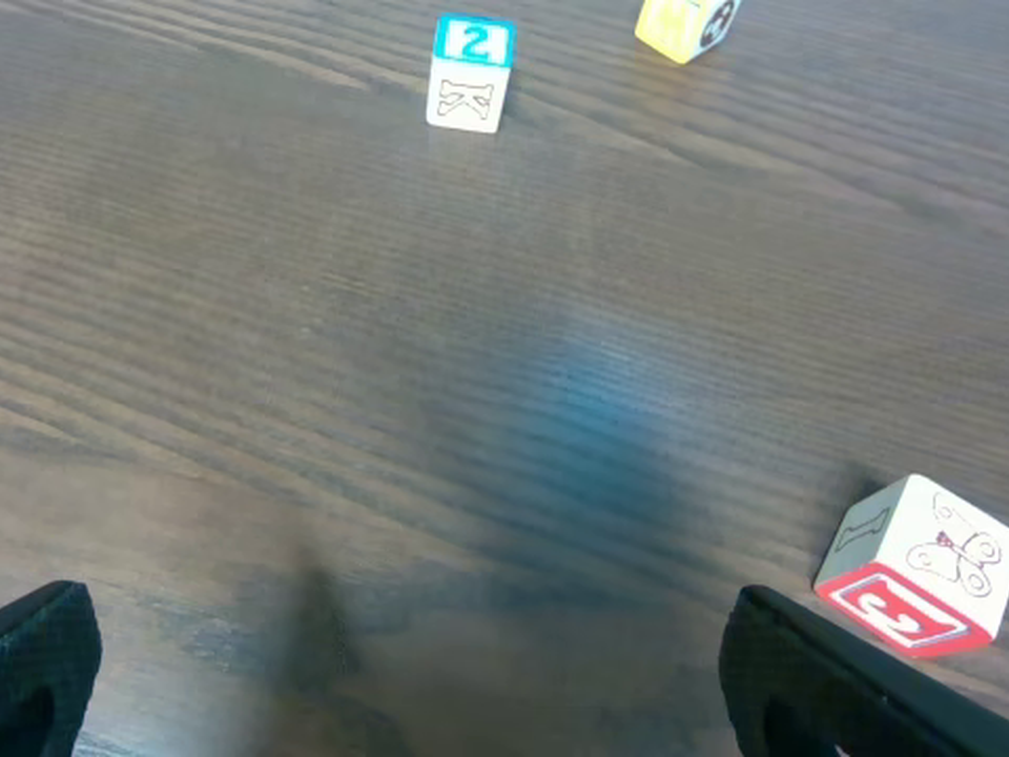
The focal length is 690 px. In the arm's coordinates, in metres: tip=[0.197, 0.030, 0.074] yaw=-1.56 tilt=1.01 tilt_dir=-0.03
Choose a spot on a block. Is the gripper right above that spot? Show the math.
Block: pixel (915, 577)
Where the gripper would land: (376, 697)
Offset right in the image ≈ 0.127 m
Offset up in the image ≈ 0.025 m
Image right, in the arm's axes = (cos(yaw), sin(yaw)) = (cos(-1.56), sin(-1.56)) = (0.011, -1.000)
Image up, in the arm's axes = (-sin(yaw), cos(yaw)) = (1.000, 0.011)
Move = offset right * image right + offset up * image up = 0.127 * (0.011, -1.000) + 0.025 * (1.000, 0.011) = (0.026, -0.127) m
New position = tip + move = (0.197, 0.030) + (0.026, -0.127) = (0.223, -0.097) m
Distance to move = sqrt(0.026^2 + (-0.127)^2) = 0.130 m
Lined up (within 0.02 m)? 0.130 >= 0.02, so no
